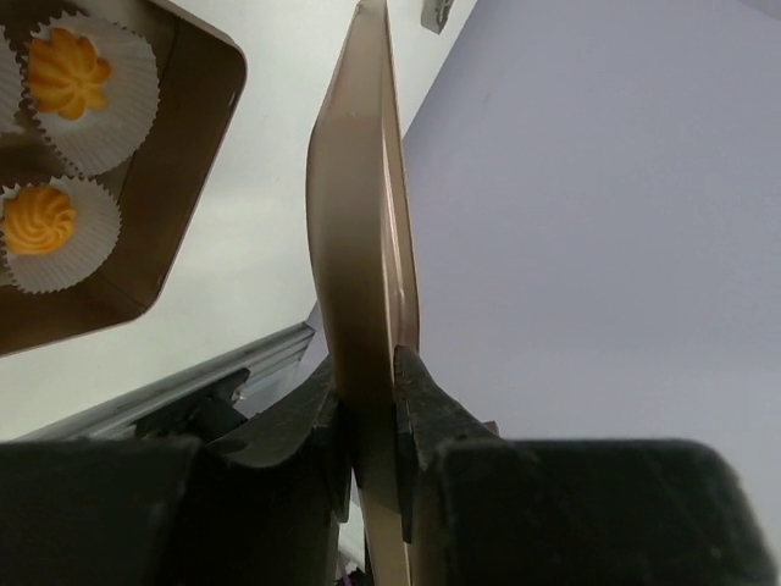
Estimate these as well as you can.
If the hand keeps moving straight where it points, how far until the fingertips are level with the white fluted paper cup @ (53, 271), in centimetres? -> Roughly 10.7 centimetres.
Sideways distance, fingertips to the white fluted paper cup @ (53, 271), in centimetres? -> 19.4 centimetres left or so.
